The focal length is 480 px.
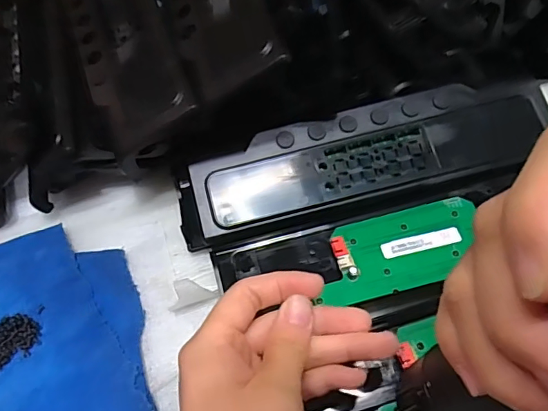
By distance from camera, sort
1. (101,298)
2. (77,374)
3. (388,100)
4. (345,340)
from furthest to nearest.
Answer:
1. (388,100)
2. (101,298)
3. (77,374)
4. (345,340)

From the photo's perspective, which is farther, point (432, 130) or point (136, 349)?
point (432, 130)

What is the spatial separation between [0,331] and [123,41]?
0.676ft

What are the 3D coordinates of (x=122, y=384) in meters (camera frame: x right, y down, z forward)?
(-0.086, 0.102, 0.265)

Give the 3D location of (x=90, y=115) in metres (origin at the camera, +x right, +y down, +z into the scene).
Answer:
(-0.121, -0.059, 0.308)

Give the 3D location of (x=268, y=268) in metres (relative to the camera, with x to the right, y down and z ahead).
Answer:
(-0.004, 0.041, 0.309)

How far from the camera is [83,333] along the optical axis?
284mm

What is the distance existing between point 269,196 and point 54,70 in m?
0.18

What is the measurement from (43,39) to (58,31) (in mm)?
13

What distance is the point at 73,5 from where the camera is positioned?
35.9 cm

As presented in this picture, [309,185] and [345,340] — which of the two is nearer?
[345,340]

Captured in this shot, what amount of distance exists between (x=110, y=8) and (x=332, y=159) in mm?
192

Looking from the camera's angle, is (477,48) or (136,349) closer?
(136,349)

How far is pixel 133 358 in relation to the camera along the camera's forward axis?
27.5 centimetres

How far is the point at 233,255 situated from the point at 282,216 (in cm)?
4.1

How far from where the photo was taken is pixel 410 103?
0.33m

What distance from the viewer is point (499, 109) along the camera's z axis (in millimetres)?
327

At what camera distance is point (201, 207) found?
0.31 metres

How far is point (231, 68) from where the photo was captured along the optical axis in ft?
0.93

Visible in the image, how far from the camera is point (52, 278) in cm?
30.2

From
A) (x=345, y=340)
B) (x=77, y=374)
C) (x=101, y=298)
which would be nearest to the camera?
(x=345, y=340)

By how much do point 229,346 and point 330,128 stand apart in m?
0.17

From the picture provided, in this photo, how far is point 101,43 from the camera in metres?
0.33
